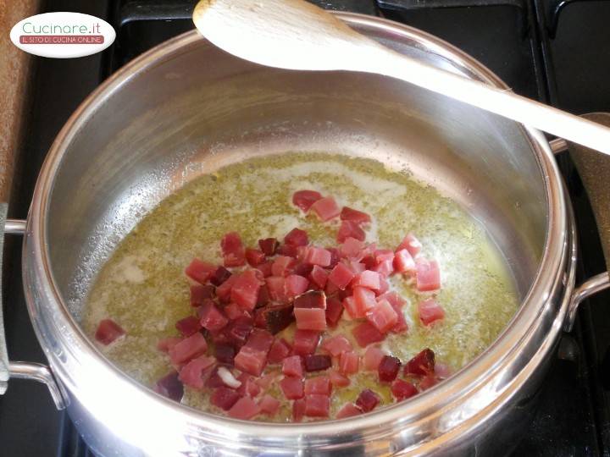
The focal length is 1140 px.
distance from camera to the pan interior? A rough figure will do.
Roughly 486 mm.
Figure out the length of the pan interior. A rough figure will do.
Roughly 190 mm.
